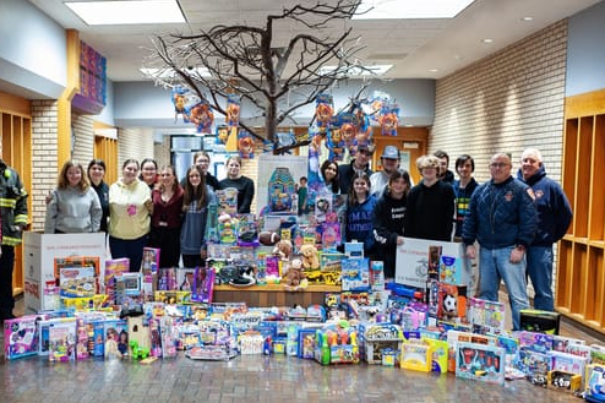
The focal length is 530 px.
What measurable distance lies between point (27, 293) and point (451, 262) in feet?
12.1

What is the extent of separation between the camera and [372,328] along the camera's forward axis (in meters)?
4.01

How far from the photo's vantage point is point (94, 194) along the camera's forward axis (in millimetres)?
5097

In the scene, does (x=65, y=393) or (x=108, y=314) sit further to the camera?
(x=108, y=314)

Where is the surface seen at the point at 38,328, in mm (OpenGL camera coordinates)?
(-1988, -958, -4012)

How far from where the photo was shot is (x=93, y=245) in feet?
15.3

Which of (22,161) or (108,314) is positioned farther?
(22,161)

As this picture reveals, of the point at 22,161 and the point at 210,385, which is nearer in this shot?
the point at 210,385

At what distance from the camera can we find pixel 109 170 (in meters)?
10.2

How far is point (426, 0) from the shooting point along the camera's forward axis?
5459 mm

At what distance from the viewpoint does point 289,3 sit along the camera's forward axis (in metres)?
5.49

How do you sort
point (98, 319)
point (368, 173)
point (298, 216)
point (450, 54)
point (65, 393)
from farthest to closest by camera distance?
point (450, 54) > point (368, 173) > point (298, 216) > point (98, 319) > point (65, 393)

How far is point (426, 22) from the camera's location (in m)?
6.20

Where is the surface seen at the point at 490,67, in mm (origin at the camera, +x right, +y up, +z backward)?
(2785, 1980, -7887)

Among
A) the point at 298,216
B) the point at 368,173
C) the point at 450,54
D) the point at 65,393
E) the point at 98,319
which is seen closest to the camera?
the point at 65,393

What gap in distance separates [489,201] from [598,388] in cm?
164

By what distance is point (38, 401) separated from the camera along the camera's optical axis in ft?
10.7

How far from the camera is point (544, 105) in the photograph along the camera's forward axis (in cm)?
630

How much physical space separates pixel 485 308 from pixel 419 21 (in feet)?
11.6

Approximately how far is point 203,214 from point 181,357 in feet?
4.89

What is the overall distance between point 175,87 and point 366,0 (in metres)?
2.19

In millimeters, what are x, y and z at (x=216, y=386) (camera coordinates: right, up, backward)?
(-564, -1205, -3507)

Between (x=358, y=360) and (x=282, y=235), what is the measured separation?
1.30 m
